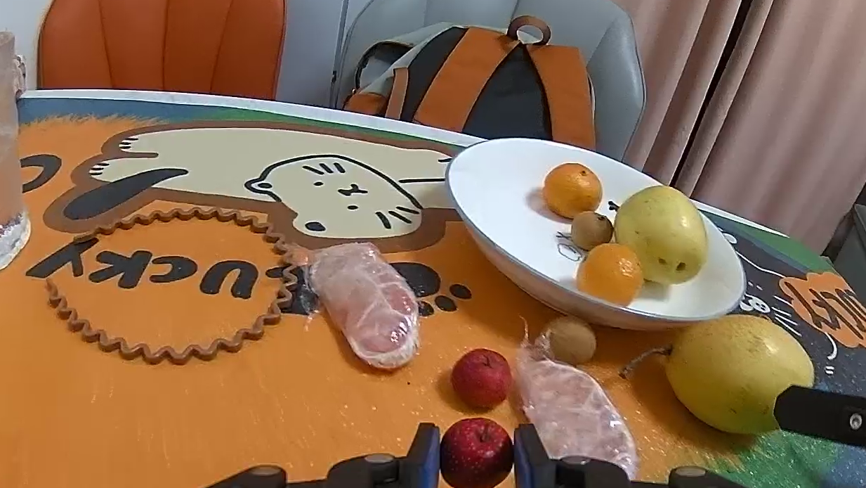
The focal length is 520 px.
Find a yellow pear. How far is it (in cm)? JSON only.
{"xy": [658, 222], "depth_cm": 30.6}
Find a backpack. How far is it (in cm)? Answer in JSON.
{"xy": [482, 82], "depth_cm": 68.5}
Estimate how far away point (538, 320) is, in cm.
29.6
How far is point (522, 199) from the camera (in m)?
0.377
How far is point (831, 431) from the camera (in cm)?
15.9
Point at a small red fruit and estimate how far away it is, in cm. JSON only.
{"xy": [475, 447], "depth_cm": 13.9}
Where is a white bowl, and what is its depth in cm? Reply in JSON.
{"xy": [494, 181], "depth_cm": 36.4}
